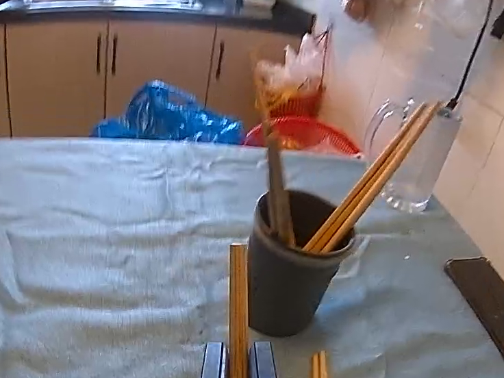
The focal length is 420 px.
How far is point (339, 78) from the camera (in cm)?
119.3
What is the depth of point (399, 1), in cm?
83.8
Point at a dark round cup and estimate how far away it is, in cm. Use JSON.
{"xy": [290, 281], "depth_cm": 31.6}
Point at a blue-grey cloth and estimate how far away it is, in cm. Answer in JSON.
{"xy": [57, 294], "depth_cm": 34.6}
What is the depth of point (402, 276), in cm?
45.3
